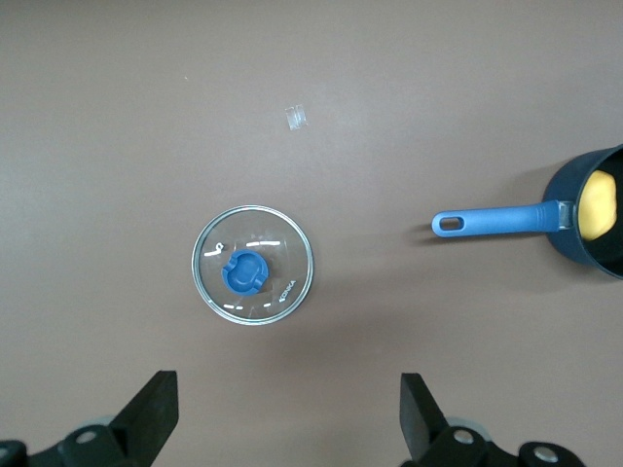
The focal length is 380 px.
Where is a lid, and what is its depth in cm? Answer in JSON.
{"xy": [251, 253], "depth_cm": 48.9}
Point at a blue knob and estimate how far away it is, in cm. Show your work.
Position in the image: (245, 272)
Endpoints: (233, 292), (257, 253)
Size in the image = √((257 − 233)² + (292 − 253)²) = 46 px
Actual size ≈ 6.0 cm
Distance = focal length × actual size / size in the image = 380 × 6.0 / 46 = 49.6 cm
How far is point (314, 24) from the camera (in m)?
0.50
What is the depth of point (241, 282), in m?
0.50
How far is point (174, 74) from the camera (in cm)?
51.5
